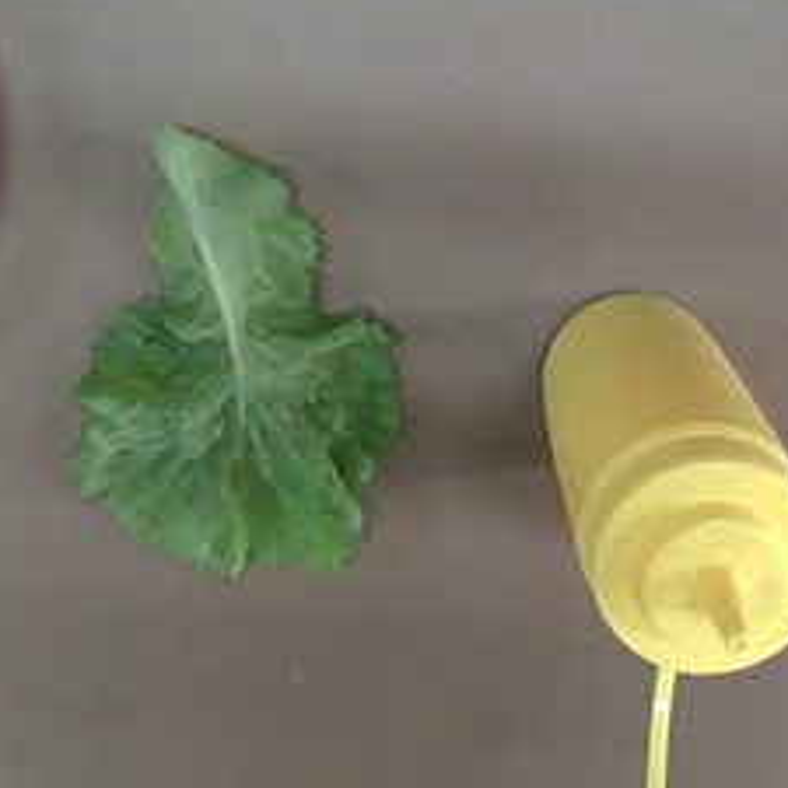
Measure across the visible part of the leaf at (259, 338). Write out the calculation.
Physical size ≈ 13.9 cm
Edges: (190, 558), (300, 211)
Apparent size = sqrt((300 - 190)^2 + (558 - 211)^2) = 364 px
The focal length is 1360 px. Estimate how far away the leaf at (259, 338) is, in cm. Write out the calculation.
Distance = focal length * physical size / apparent size = 1360 * 13.9 / 364 = 51.9 cm
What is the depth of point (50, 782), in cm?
55.8
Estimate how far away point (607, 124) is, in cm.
47.3
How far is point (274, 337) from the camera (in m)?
0.479
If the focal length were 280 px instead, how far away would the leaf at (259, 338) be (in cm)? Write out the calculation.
Distance = focal length * physical size / apparent size = 280 * 13.9 / 364 = 10.7 cm
